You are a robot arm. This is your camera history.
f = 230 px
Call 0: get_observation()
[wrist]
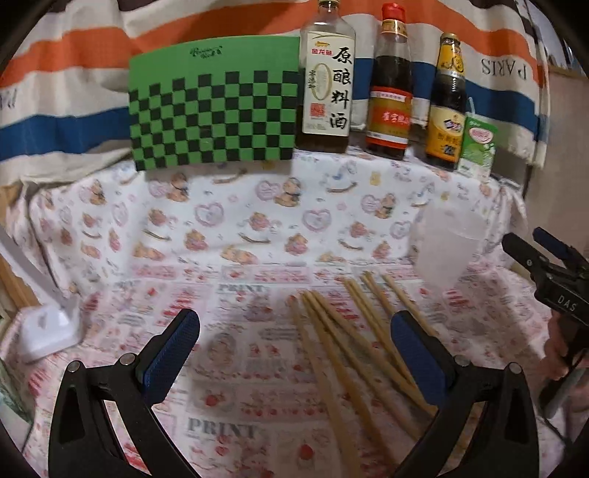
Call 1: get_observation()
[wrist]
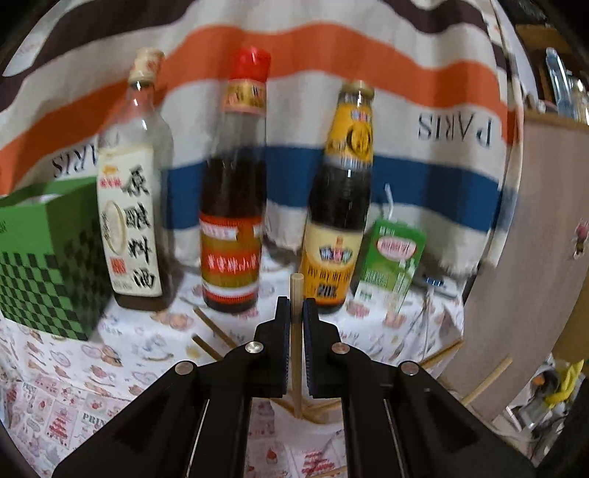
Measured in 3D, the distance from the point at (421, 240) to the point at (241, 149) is 20.9 centimeters.
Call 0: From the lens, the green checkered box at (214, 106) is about 17.4 centimeters away.
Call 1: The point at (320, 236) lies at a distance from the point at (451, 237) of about 15.5 centimeters.
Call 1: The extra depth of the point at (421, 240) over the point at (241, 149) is 5.1 centimeters.
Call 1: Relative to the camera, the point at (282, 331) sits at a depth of 9.5 centimeters.
